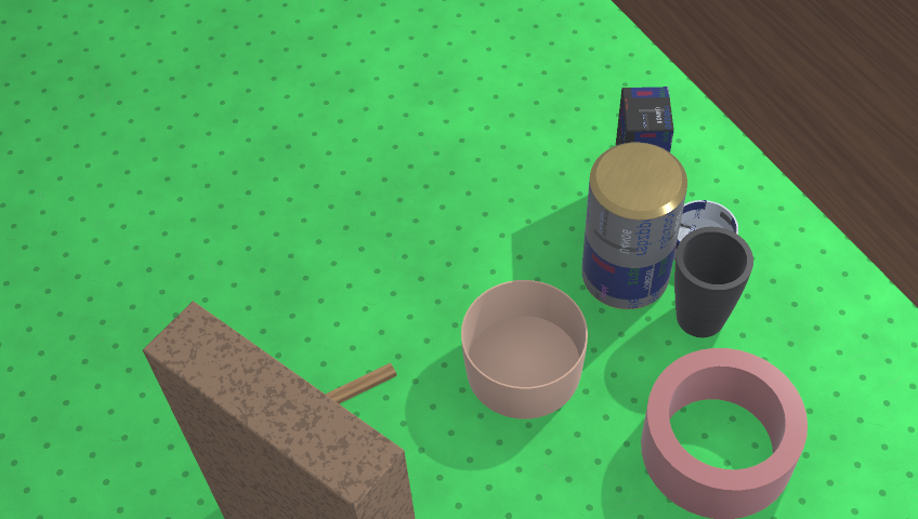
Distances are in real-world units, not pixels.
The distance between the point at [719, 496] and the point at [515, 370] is 17 centimetres.
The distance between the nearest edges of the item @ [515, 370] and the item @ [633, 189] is 3 centimetres.
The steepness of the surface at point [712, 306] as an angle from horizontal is 85 deg.
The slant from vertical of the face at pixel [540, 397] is 2 deg.
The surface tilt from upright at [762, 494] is 0 deg.
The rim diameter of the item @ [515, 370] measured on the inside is 8 centimetres.
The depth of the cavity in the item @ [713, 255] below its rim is 7 centimetres.
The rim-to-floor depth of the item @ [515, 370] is 4 centimetres.
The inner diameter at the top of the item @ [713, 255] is 4 centimetres.
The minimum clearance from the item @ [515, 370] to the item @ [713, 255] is 7 centimetres.
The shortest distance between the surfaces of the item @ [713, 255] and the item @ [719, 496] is 3 centimetres.
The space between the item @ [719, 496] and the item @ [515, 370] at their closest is 5 centimetres.
